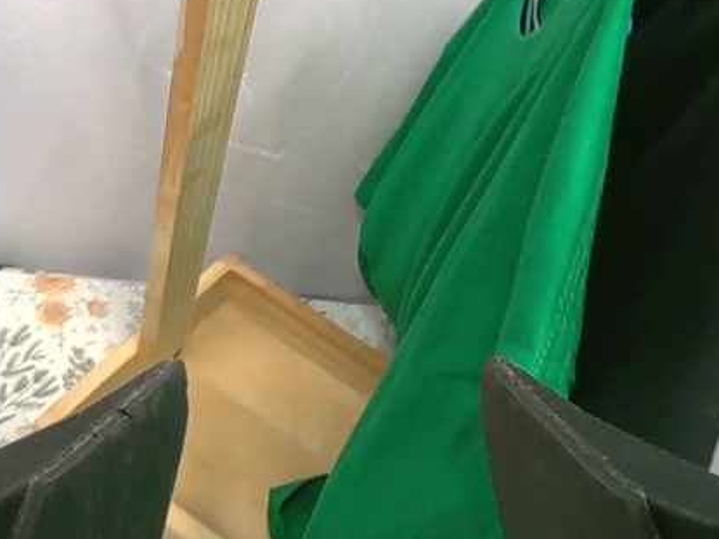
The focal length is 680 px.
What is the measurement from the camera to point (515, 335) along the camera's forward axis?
17.3 cm

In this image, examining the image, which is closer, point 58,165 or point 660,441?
point 660,441

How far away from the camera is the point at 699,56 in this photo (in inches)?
7.64

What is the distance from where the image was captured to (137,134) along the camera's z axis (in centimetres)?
57.5

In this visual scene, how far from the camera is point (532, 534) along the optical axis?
0.110 metres

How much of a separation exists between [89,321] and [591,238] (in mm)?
530

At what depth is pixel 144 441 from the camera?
0.116 metres

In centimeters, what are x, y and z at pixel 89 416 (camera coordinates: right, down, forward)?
(-4.3, 2.3, 10.5)

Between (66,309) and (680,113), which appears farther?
(66,309)

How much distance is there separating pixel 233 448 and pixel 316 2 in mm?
361

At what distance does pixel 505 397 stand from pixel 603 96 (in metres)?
0.101

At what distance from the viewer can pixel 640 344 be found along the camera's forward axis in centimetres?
16.0

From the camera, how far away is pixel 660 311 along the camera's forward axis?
15.9 cm

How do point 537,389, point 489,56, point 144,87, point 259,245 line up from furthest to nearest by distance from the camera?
point 259,245
point 144,87
point 489,56
point 537,389

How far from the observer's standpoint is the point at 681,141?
180 mm

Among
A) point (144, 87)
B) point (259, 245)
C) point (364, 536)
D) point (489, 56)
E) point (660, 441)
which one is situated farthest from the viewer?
point (259, 245)

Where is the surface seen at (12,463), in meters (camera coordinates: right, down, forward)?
(-0.045, 0.025, 0.086)

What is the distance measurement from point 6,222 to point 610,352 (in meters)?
0.602

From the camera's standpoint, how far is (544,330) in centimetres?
17.1

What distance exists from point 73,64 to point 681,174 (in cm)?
48.1

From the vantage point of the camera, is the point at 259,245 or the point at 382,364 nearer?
the point at 382,364

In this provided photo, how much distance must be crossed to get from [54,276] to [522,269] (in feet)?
1.833

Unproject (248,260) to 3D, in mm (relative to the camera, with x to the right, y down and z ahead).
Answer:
(-116, -9, 707)
